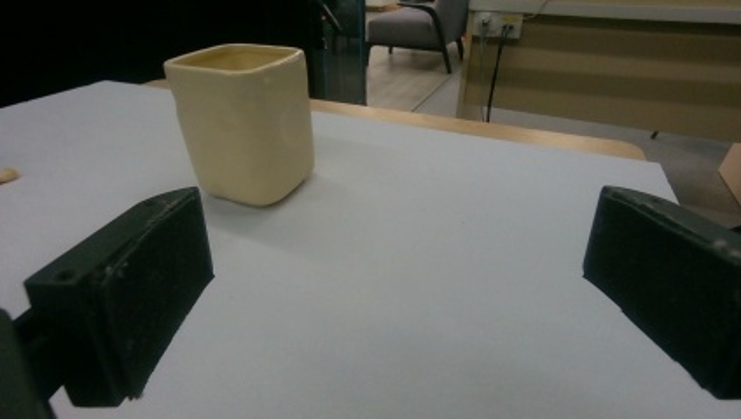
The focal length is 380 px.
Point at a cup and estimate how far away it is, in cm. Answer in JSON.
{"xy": [238, 82], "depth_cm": 25.2}
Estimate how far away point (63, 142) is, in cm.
43.3
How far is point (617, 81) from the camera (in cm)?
136.2
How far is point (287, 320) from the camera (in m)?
0.219
